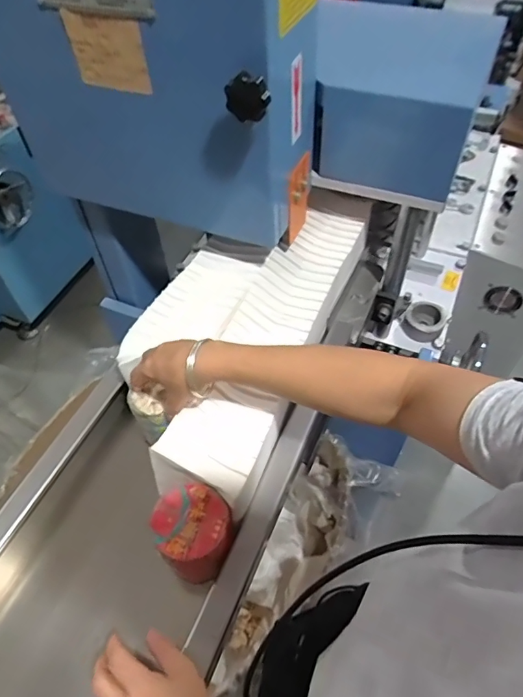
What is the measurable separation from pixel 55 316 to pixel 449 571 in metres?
1.799

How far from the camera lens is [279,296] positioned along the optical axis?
69.1 centimetres

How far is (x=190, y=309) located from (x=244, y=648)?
0.569 meters

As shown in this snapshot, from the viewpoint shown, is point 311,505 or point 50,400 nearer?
point 311,505

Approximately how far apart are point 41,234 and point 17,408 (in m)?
0.615

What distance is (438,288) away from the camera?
40.28 inches

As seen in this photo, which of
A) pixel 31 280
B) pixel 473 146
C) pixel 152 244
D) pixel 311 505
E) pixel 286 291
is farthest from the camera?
pixel 31 280

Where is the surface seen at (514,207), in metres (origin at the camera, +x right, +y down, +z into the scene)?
(0.630, -0.351, 1.184)

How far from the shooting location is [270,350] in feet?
1.647

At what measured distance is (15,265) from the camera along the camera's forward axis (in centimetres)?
160.7

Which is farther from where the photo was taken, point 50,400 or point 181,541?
point 50,400

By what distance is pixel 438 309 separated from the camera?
93.4 centimetres

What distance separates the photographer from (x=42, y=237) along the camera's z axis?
1636mm

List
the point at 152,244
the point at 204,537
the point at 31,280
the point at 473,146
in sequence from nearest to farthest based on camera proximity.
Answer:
the point at 204,537 < the point at 152,244 < the point at 473,146 < the point at 31,280

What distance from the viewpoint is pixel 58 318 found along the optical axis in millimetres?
1825

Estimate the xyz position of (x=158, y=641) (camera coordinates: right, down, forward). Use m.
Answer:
(-0.102, 0.290, 0.471)

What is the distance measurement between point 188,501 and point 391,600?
0.280 metres

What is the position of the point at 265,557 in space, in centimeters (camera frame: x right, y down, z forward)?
(0.7, 35.8, 81.6)

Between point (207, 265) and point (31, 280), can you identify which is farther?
point (31, 280)

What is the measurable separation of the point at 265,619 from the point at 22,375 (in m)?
1.471

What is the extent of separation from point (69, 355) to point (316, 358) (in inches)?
64.36

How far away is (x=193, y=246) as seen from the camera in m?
1.120

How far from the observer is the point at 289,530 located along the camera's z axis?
0.837 m
